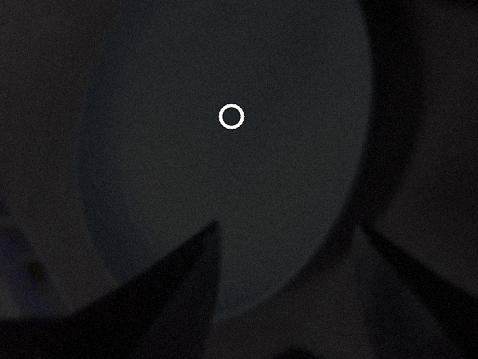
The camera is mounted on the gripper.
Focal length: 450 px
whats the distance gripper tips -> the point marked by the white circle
0.13 metres

